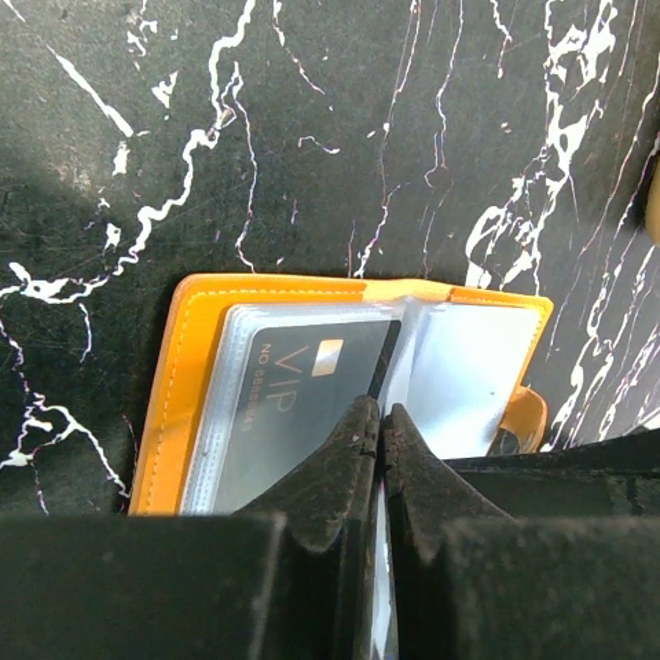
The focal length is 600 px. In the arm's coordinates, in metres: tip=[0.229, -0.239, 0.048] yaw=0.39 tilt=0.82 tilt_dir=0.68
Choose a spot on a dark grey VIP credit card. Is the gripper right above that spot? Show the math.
Dark grey VIP credit card: pixel (315, 365)
Spot straight below the gripper: (317, 363)
Offset right in the picture ≈ 0.000 m
Offset up in the picture ≈ -0.001 m
Picture right, in the arm's axes = (cos(yaw), sin(yaw)) = (cos(0.39), sin(0.39)) = (0.925, 0.380)
Picture up, in the arm's axes = (-sin(yaw), cos(yaw)) = (-0.380, 0.925)
Move = offset right · picture right + offset up · picture up = 0.000 · (0.925, 0.380) + (-0.001) · (-0.380, 0.925) = (0.000, -0.001) m
New position = tip + move = (0.229, -0.239) + (0.000, -0.001) = (0.229, -0.240) m
Length of the move = √(0.000² + (-0.001)²) = 0.001 m
Lined up (within 0.02 m)? 0.001 < 0.02, so yes
